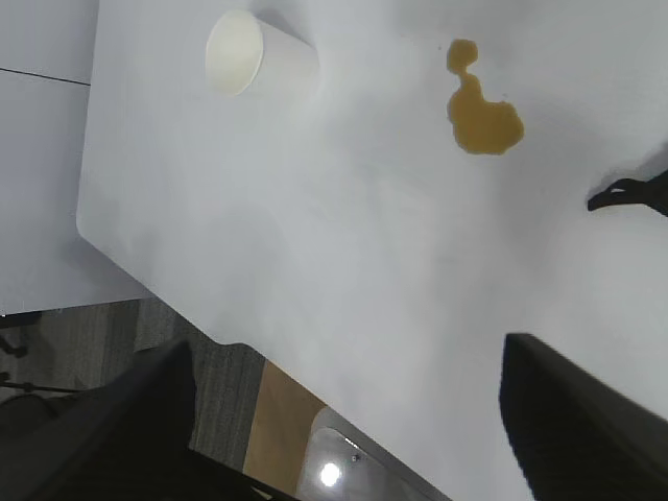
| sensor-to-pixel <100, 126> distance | 718 mm |
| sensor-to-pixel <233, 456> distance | 1733 mm |
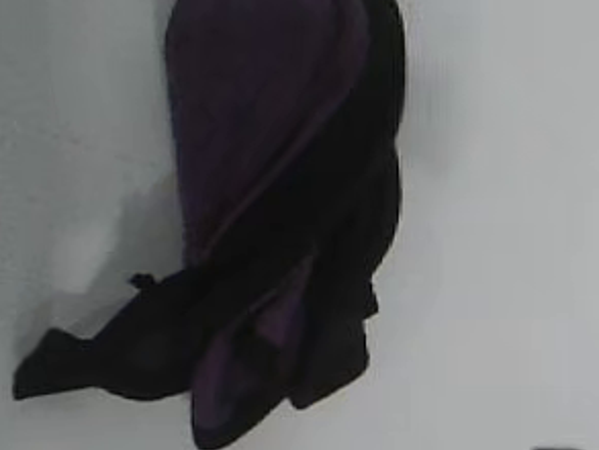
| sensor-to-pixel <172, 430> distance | 281 mm |
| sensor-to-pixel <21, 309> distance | 285 mm |
